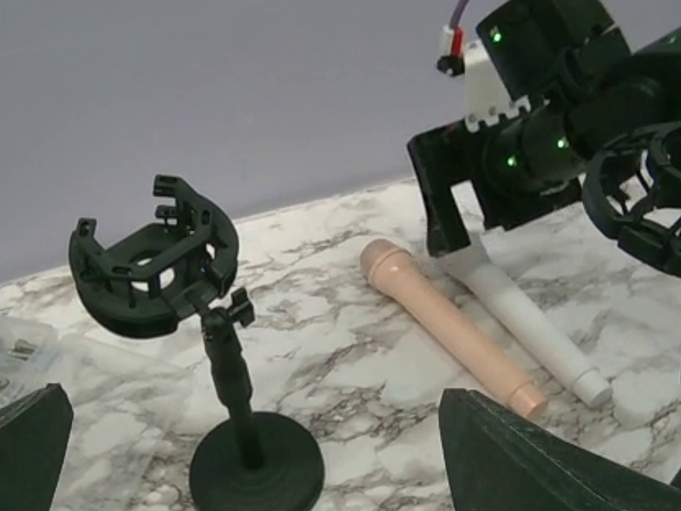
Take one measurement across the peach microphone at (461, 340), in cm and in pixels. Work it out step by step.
Physical size: about 23.0 cm
Edge pixels: (366, 245), (538, 417)
Size in pixels = sqrt((538 - 366)^2 + (417 - 245)^2) = 243 px
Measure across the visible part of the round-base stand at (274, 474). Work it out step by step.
Physical size: about 10.6 cm
Edge pixels: (190, 474), (323, 474)
Size in pixels = 323 - 190 = 133 px
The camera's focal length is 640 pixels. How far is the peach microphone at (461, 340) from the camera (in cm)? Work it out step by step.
Depth = focal length * physical size / size in pixels = 640 * 23.0 / 243 = 60.6 cm
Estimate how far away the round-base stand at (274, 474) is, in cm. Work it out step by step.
Depth = focal length * physical size / size in pixels = 640 * 10.6 / 133 = 51.0 cm
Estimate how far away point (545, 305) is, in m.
0.622
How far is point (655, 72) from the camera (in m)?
0.351
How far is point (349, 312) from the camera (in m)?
0.642
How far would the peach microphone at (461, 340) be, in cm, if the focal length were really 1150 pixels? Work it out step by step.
Depth = focal length * physical size / size in pixels = 1150 * 23.0 / 243 = 108.8 cm
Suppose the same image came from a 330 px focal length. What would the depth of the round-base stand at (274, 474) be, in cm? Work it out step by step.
Depth = focal length * physical size / size in pixels = 330 * 10.6 / 133 = 26.3 cm
